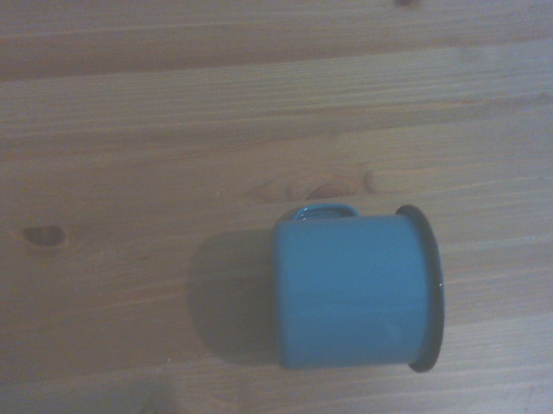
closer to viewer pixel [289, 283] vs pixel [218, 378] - pixel [289, 283]
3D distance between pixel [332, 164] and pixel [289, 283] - 13.4 cm
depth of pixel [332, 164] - 36.0 cm
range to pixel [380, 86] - 38.2 cm
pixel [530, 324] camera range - 34.2 cm
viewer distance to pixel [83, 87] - 35.9 cm
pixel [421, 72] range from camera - 38.8 cm
